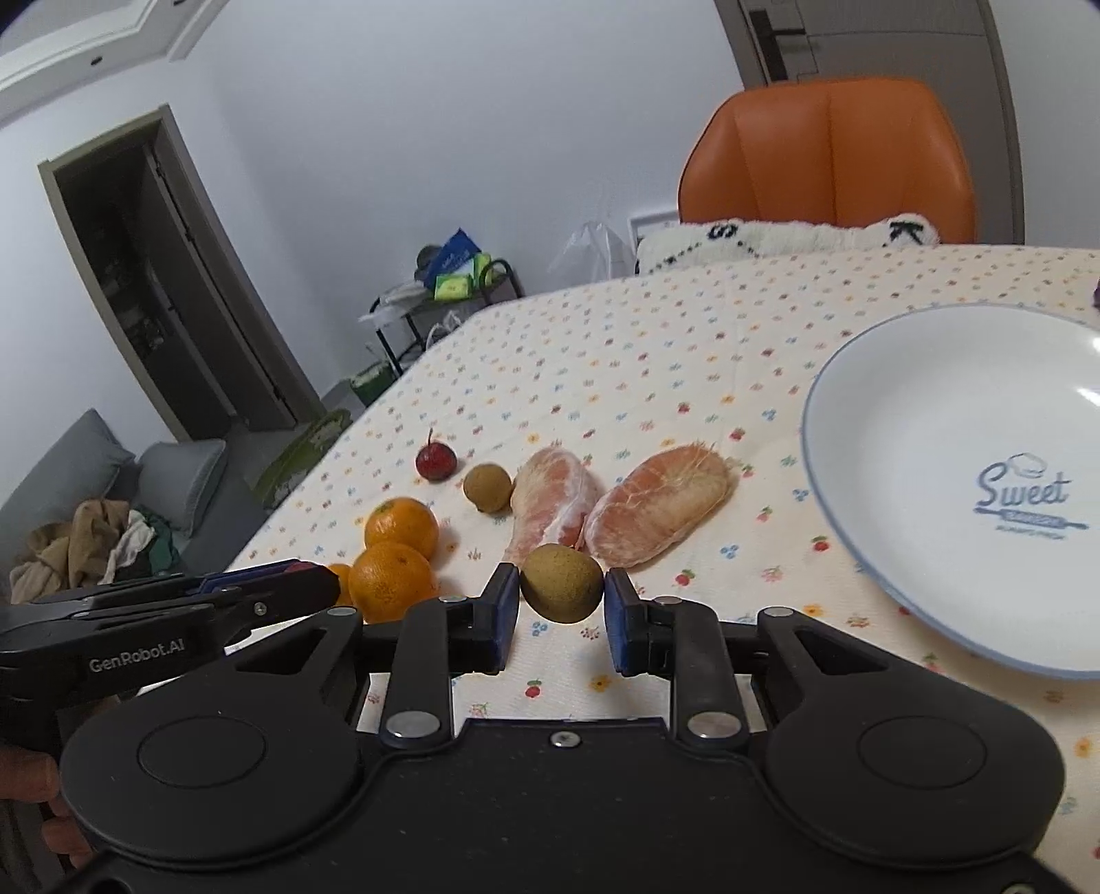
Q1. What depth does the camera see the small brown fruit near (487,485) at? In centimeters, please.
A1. 26.5

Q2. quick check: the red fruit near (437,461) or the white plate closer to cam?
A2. white plate

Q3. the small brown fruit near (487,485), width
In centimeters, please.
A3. 2.4

